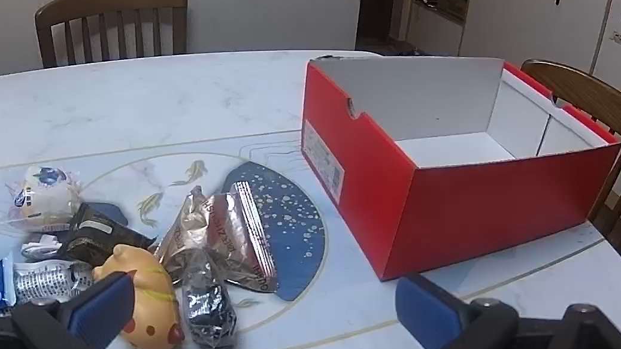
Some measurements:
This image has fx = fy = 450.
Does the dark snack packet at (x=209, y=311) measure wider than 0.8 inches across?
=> yep
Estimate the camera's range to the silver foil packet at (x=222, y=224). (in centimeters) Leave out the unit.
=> 33.2
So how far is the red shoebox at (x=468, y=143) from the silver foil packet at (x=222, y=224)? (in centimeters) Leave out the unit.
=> 36.8
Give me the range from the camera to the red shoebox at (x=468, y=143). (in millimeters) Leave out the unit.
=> 538
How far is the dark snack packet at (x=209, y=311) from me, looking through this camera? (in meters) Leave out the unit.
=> 0.277
